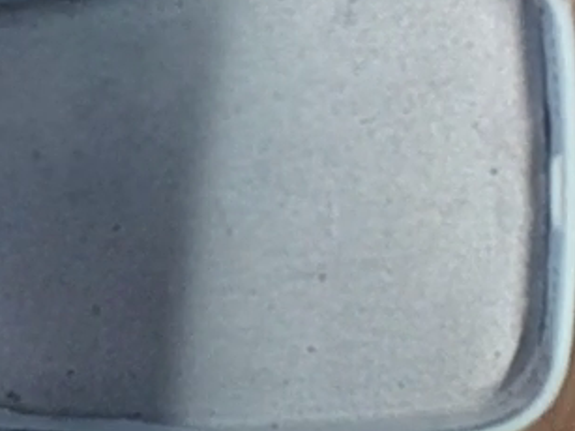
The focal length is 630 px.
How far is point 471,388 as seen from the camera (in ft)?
0.312

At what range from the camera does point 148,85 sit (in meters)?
0.087

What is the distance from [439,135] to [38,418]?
8.3cm

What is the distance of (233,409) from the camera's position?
3.92 inches

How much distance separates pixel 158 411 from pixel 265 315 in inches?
1.03

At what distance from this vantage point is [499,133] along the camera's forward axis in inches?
3.36

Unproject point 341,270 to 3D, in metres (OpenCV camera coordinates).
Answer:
(0.008, 0.008, 0.091)

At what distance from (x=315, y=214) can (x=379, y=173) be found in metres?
0.011

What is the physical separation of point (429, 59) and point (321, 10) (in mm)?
16

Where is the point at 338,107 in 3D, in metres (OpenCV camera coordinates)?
(0.007, -0.015, 0.086)

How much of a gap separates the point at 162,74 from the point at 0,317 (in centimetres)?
5.0

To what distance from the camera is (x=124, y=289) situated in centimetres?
9.5

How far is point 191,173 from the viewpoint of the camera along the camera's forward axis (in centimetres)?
9.0

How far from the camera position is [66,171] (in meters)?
0.091

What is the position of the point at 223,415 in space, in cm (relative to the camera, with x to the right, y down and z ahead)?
(-1.0, 3.3, 10.0)

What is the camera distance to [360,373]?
3.77 inches

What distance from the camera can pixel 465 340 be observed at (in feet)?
0.305

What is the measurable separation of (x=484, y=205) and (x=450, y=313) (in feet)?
0.056
